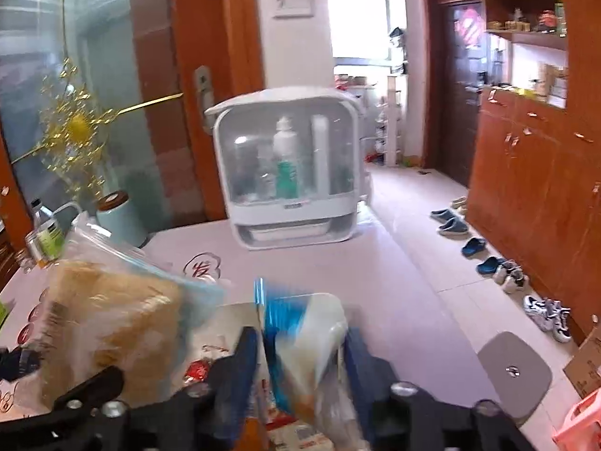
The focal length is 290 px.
If one person said the white appliance at x=287, y=146 is left of the grey stool at x=517, y=371 and another said the grey stool at x=517, y=371 is left of the white appliance at x=287, y=146, which claim would be right, the second claim or the first claim? Format: JSON Answer: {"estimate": "the first claim"}
If you tore the picture into two strips with a vertical tear separating the white appliance at x=287, y=146 from the grey stool at x=517, y=371, which strip would the white appliance at x=287, y=146 be on, the left or right strip? Format: JSON Answer: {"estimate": "left"}
